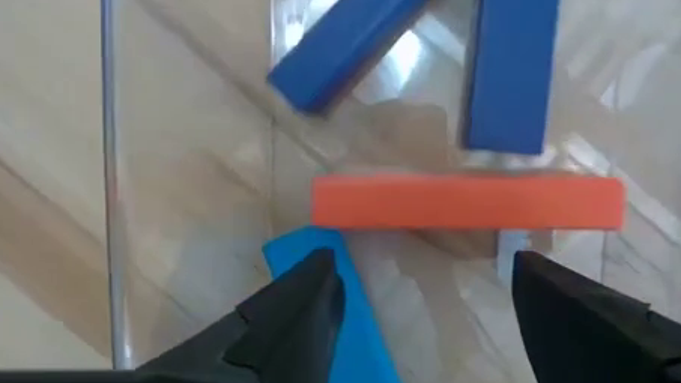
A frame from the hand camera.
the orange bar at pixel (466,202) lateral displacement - right: 13 mm
